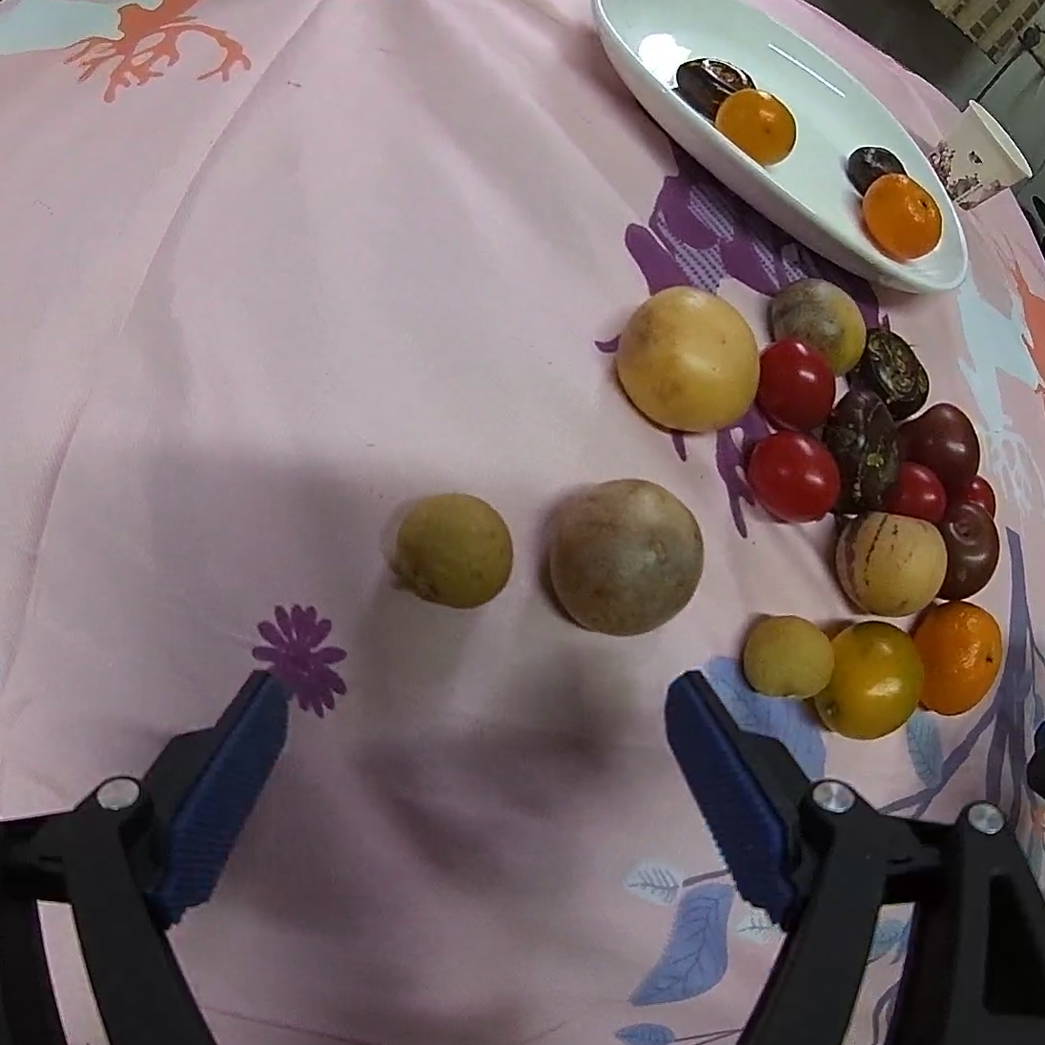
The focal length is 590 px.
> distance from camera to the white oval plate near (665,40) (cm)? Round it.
24 cm
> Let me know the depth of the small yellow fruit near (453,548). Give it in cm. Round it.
13 cm
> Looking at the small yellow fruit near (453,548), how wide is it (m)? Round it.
0.03 m
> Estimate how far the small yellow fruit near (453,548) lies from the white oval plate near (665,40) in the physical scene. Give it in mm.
322 mm
